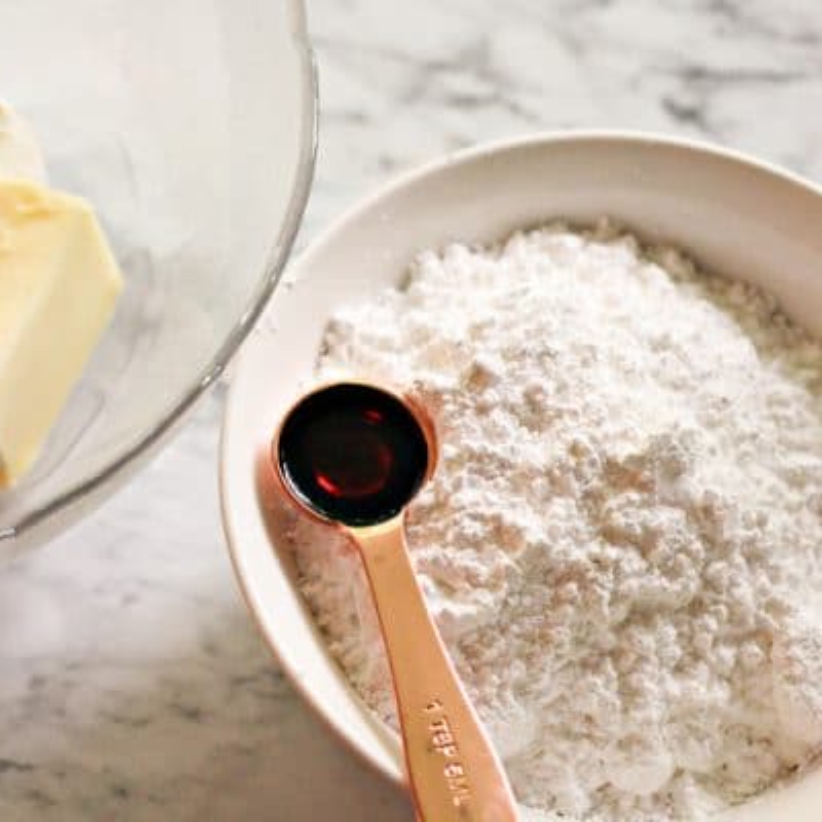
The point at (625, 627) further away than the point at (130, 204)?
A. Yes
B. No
B

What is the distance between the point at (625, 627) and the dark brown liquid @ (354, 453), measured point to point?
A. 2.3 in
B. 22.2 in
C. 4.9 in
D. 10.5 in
A

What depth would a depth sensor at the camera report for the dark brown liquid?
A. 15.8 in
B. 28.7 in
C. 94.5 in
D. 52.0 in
A

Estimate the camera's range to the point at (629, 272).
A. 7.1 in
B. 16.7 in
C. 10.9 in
B

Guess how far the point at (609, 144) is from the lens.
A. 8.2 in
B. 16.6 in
B

